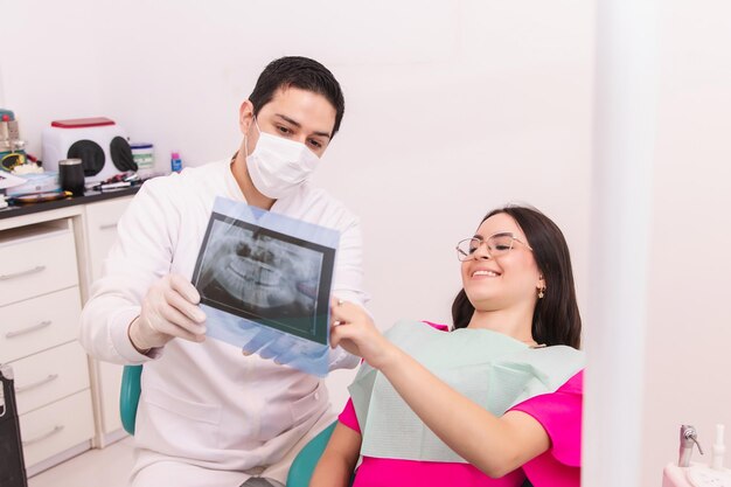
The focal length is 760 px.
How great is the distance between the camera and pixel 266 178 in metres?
1.60

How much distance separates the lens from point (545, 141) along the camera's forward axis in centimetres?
215

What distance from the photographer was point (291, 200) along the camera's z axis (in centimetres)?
173

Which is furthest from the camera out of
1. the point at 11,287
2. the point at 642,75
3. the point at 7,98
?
the point at 7,98

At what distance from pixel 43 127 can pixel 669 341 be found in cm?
248

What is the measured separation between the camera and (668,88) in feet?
6.30

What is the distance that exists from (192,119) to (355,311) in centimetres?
204

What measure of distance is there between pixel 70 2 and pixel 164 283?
233 centimetres

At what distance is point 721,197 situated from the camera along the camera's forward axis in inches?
75.1

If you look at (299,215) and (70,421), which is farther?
(70,421)

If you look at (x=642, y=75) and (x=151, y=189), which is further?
(x=151, y=189)

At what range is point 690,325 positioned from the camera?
78.1 inches

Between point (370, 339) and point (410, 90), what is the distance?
4.72ft

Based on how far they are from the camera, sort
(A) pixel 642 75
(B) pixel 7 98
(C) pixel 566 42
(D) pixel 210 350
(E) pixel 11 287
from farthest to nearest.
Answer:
1. (B) pixel 7 98
2. (E) pixel 11 287
3. (C) pixel 566 42
4. (D) pixel 210 350
5. (A) pixel 642 75

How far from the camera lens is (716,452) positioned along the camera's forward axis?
1.11 m

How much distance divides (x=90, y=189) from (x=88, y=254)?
253 millimetres

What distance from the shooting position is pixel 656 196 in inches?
77.6

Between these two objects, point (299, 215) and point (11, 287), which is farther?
point (11, 287)

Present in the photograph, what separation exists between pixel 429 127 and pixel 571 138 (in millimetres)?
471

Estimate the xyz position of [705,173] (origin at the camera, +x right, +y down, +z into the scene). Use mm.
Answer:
(861, -177, 1912)

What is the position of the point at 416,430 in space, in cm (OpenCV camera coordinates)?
(9, 34, 138)

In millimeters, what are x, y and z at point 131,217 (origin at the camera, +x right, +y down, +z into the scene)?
(-493, -54, 1592)

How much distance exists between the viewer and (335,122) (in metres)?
1.71
